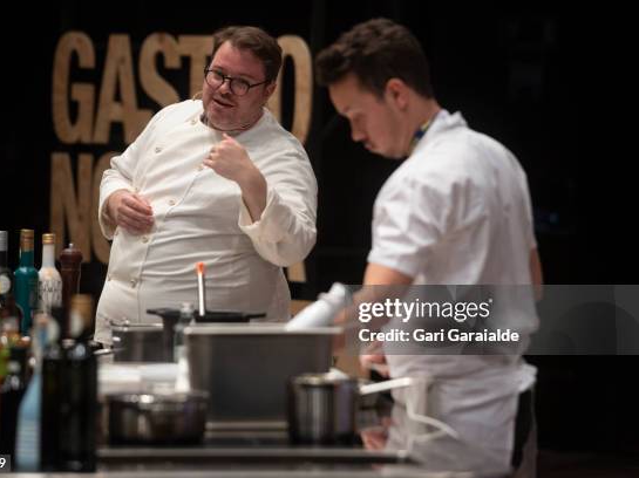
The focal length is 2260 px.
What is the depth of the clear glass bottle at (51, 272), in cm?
608.8
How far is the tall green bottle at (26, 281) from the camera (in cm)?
615.4
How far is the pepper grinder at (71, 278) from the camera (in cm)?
610.6
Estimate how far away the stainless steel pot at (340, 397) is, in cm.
363.9
